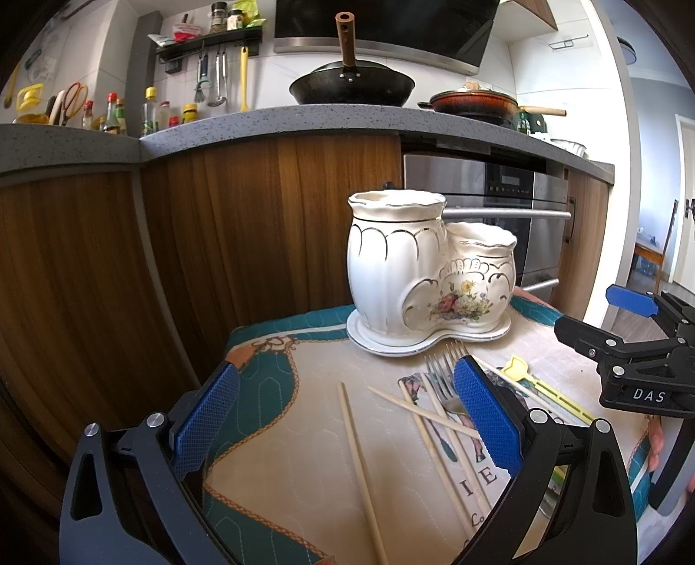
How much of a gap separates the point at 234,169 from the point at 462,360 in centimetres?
41.2

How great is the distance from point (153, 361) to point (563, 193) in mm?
1060

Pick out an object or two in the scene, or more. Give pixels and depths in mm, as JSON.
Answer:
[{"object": "grey counter", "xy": [261, 122], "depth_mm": 327}, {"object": "white ceramic two-pot utensil holder", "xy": [428, 272], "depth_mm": 203}, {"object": "red pan", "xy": [474, 102], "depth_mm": 607}, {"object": "black wok", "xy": [352, 85], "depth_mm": 504}, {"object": "printed mat", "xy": [304, 417], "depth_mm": 192}]

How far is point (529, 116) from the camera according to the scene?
792 millimetres

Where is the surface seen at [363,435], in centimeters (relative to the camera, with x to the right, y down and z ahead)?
(1.2, 10.9, 17.6)

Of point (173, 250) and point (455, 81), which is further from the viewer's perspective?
point (455, 81)

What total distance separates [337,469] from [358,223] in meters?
0.187

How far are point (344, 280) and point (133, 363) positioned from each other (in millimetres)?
390

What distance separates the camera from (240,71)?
2.165 ft

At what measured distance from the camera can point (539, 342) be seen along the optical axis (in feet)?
0.811

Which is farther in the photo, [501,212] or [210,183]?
[501,212]

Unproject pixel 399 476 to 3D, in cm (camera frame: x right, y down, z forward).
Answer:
(3.4, 12.4, 14.2)

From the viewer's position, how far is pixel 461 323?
24.5 cm

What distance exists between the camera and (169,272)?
39.9 cm

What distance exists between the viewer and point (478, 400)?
0.277ft

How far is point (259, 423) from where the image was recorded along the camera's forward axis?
18.3 cm

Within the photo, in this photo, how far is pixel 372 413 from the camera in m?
0.195

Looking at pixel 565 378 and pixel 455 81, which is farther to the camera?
pixel 455 81
